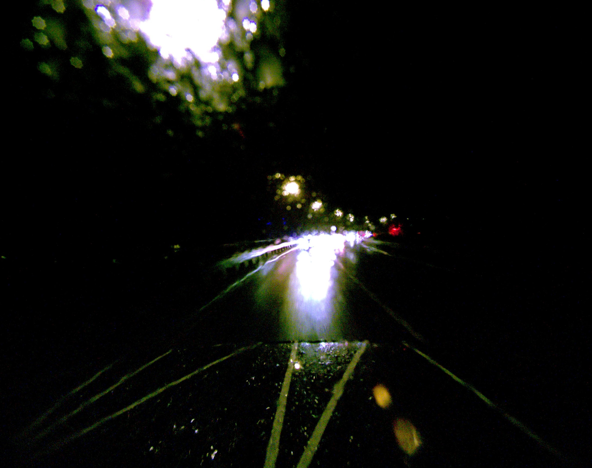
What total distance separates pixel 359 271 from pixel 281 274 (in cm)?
332

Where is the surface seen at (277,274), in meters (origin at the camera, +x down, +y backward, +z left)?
(1.62, -8.79, 0.84)

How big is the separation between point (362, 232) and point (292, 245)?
40.2m

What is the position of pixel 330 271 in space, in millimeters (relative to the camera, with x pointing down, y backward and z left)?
(1564, -9357, -1517)

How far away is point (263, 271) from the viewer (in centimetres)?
976

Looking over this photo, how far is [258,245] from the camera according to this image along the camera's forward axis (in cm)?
2173

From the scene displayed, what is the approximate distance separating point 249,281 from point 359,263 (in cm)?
623

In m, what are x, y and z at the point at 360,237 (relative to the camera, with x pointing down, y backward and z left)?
(0.25, -61.58, -18.67)

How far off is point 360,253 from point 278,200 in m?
18.8

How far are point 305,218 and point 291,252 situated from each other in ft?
194

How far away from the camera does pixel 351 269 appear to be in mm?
9740

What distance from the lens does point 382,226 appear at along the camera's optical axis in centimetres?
7678

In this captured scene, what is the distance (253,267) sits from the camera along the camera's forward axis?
10.3 m

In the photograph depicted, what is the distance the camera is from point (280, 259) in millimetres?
13851

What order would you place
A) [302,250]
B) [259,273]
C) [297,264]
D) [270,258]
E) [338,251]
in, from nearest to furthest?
[259,273]
[297,264]
[270,258]
[338,251]
[302,250]

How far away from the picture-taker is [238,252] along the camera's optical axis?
16.6 metres

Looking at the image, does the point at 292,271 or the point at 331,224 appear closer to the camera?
the point at 292,271

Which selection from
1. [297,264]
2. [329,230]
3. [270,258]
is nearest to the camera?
[297,264]

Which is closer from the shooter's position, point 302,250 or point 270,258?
point 270,258

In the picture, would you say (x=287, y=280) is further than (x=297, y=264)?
No

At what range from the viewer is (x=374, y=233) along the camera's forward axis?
7364cm

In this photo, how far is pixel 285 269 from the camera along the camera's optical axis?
10.0 metres

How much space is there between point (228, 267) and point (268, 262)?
4.59m
